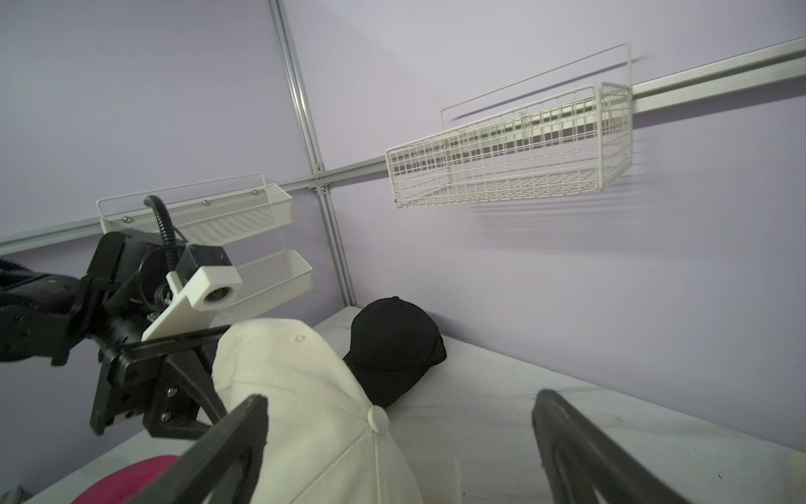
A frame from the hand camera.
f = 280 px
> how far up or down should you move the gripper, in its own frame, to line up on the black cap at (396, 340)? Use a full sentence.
The up/down offset of the black cap at (396, 340) from the tool axis, in the gripper's frame, is 29.1 centimeters down.
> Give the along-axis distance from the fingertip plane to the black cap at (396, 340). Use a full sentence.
In the pointing direction, the distance still to close between the jaws and the black cap at (396, 340) is 33.4 centimeters.
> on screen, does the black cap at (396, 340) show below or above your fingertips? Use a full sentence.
The black cap at (396, 340) appears above the fingertips in the 2D image.
